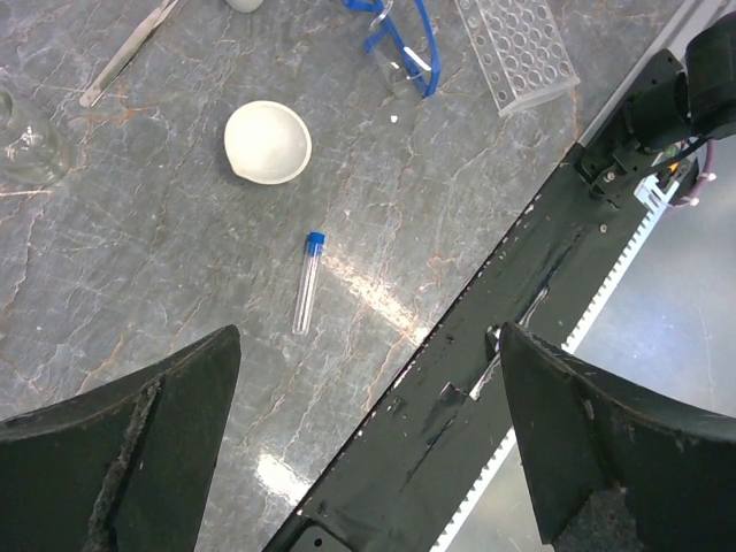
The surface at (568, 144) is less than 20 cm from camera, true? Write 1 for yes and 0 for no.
0

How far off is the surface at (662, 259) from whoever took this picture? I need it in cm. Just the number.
48.7

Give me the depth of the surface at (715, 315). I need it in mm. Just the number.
504

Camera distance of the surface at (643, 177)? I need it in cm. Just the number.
46.7

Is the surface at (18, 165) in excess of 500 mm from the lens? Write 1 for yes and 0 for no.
0

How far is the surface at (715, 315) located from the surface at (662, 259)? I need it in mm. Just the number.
97

